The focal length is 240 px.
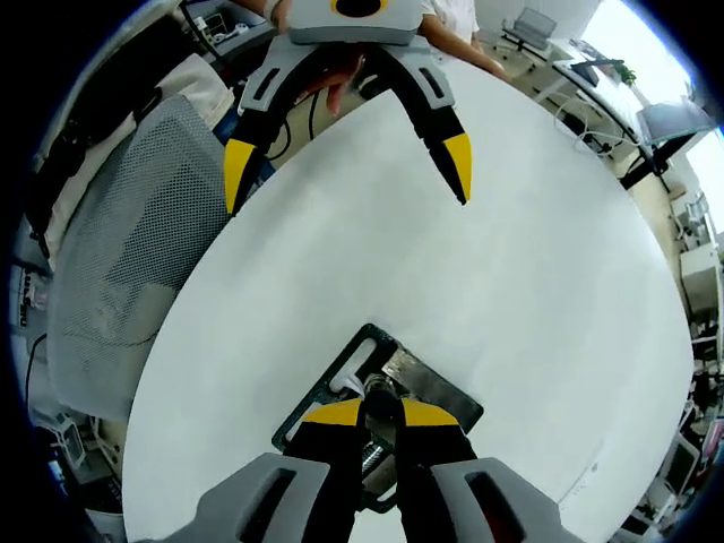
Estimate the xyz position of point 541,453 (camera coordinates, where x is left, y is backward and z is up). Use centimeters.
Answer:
(-19.3, -17.6, -19.2)

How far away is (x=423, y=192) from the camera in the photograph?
0.230m

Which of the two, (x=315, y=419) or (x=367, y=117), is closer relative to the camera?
(x=315, y=419)

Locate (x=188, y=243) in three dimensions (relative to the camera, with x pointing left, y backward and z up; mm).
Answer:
(232, -229, 54)

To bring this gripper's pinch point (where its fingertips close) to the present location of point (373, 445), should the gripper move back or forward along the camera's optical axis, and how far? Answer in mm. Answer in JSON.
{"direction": "forward", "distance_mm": 23}

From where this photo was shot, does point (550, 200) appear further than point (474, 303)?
Yes

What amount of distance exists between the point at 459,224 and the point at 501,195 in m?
0.075

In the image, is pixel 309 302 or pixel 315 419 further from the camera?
pixel 309 302

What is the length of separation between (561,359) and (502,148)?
0.896ft

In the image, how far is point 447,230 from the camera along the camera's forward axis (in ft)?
0.730

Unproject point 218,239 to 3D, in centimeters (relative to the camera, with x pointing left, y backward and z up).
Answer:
(16.9, -21.8, 5.3)

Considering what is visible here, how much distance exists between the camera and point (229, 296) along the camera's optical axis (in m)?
0.207

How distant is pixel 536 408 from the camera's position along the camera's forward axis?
7.41 inches

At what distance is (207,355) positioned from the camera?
19.5 centimetres

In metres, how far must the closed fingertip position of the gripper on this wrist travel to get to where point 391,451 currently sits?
0.069

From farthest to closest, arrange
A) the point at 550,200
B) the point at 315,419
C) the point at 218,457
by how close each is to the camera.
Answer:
the point at 550,200
the point at 218,457
the point at 315,419

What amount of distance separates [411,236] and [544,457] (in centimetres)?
30.3

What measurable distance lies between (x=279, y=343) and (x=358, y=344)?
0.071 m

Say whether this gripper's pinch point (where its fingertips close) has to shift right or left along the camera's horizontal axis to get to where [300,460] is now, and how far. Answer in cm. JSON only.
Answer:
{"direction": "left", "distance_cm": 2.5}

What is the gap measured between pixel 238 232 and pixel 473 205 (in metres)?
0.251

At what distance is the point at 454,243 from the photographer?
0.220m

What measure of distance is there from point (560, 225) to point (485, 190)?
115 mm

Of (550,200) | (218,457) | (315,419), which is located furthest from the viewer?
(550,200)

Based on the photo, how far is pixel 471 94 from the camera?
0.896 ft

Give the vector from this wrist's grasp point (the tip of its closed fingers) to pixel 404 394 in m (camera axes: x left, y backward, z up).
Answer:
(-0.016, -0.026, -0.011)

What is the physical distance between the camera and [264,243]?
217 millimetres

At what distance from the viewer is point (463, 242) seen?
0.220m
